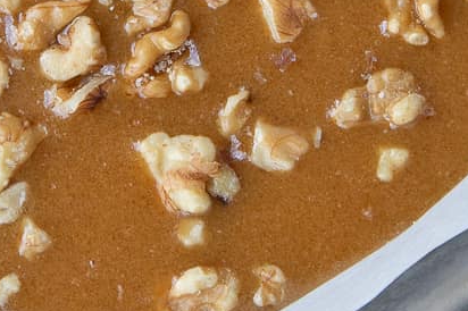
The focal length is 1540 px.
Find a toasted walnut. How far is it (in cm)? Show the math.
Pixel: (186, 173)
Endpoints: (140, 140), (231, 200)
Apparent size = √((231 − 140)² + (200 − 140)²) = 109 px
Real size ≈ 1.9 cm
Depth = focal length × real size / apparent size = 1540 × 1.9 / 109 = 26.8 cm
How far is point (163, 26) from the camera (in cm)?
27.1
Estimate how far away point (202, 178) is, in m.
0.270
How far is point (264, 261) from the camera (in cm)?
27.6
